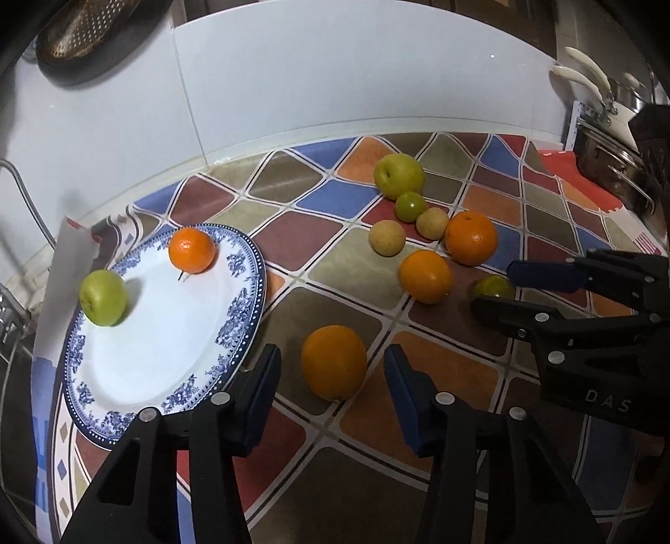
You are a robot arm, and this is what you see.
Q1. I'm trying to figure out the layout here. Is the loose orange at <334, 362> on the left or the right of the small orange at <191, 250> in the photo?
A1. Right

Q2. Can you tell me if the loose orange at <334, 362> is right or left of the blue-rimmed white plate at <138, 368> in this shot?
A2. Right

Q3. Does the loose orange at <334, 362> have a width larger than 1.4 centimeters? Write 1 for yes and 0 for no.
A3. 1

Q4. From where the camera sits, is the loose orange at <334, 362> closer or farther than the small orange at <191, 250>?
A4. Closer

